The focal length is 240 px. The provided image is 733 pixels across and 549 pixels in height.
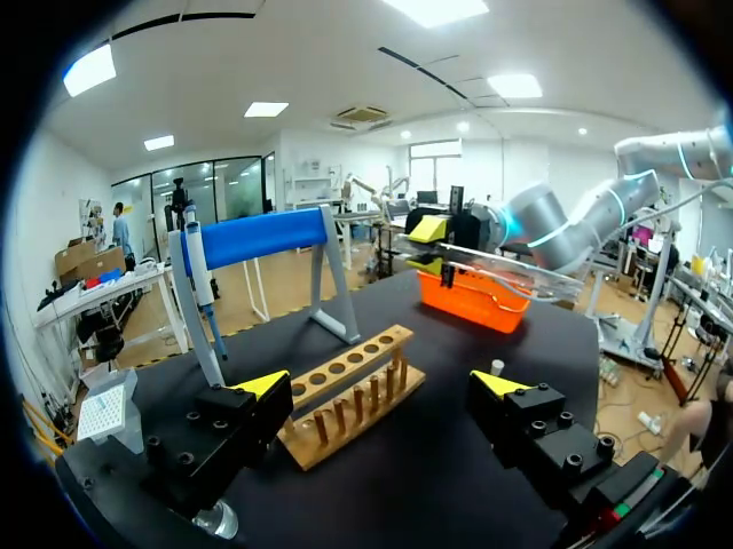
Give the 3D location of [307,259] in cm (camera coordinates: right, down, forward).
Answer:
(-123.0, -47.2, 406.7)

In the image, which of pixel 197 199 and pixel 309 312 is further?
pixel 197 199

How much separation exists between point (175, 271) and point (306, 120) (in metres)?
4.664

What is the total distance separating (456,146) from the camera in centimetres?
505.2

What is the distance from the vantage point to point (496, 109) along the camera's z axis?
2685mm

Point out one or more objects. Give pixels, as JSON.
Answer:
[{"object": "rack", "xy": [343, 395]}]

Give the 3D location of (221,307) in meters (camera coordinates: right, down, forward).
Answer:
(-1.799, 0.238, 2.365)

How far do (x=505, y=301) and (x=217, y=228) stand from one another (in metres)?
0.666

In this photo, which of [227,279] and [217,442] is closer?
[217,442]

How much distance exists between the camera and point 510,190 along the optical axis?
14.362 feet

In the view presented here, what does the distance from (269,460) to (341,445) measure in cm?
9.9

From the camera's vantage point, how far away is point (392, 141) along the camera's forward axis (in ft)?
18.064

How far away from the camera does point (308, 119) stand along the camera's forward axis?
11.649 ft

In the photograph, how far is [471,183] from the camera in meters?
5.028

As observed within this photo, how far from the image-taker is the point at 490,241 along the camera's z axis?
0.357 meters

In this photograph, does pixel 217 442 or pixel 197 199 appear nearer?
pixel 217 442

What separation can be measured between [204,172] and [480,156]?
20.737 ft

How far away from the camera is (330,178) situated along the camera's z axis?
4801 mm
